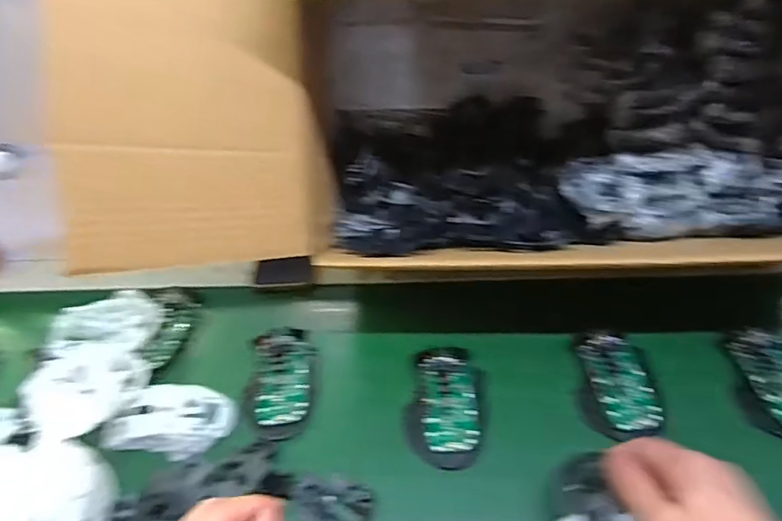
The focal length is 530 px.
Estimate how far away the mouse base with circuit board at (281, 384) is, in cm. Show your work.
Edge pixels: (289, 326), (274, 441)
Actual span ~ 11.4 cm
Span in the image = sqrt((289 - 274)**2 + (441 - 326)**2) = 116 px
Depth = focal length * actual span / span in the image = 530 * 11.4 / 116 = 52.1 cm
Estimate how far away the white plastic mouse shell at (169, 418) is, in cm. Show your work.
Edge pixels: (100, 446), (237, 408)
Actual span ~ 13.3 cm
Span in the image = sqrt((237 - 100)**2 + (446 - 408)**2) = 142 px
Depth = focal length * actual span / span in the image = 530 * 13.3 / 142 = 49.6 cm
